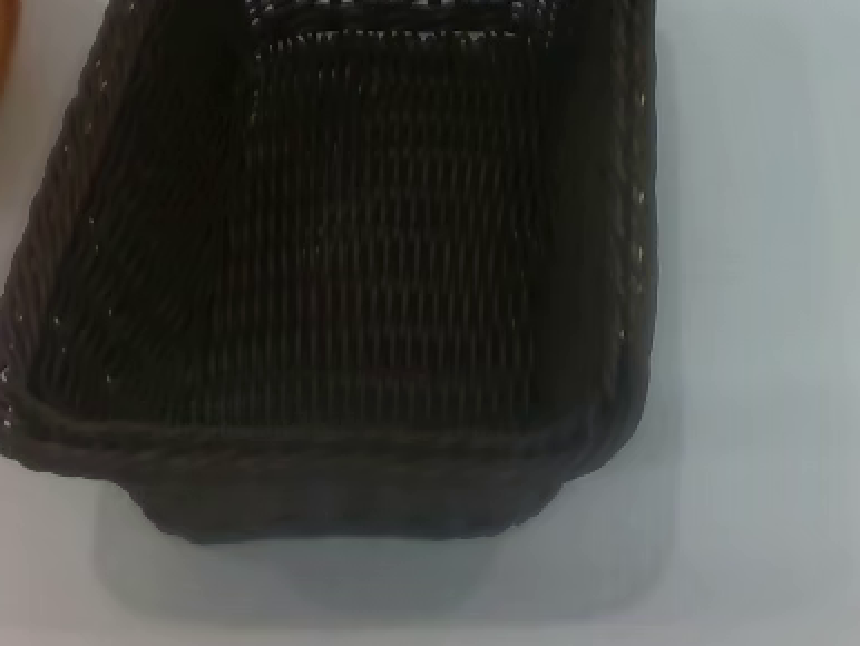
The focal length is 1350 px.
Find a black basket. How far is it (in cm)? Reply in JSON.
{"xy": [306, 448], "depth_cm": 38.0}
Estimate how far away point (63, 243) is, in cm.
42.7
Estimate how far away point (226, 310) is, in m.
0.53
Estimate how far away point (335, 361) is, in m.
0.51
